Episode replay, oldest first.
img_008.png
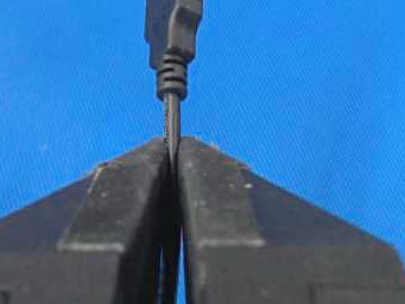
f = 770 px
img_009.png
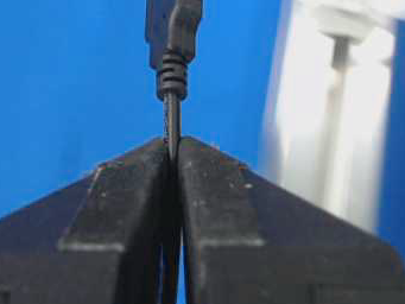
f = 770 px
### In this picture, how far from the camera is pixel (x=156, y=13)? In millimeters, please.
160 millimeters.

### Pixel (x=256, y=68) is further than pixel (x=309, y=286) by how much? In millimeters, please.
169 millimeters.

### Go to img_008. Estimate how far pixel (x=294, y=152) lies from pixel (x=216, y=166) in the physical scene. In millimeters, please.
133 millimeters.

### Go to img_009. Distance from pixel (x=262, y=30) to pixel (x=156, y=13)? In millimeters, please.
105 millimeters.

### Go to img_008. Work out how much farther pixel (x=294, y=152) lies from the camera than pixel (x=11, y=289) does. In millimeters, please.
177 millimeters.

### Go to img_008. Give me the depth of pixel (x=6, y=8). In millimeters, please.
273 millimeters.

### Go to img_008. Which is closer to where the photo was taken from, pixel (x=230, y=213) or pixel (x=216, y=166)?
Pixel (x=230, y=213).

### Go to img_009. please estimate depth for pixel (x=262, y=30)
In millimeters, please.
259 millimeters.

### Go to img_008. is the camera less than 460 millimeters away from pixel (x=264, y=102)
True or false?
True.

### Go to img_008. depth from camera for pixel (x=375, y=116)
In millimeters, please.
271 millimeters.

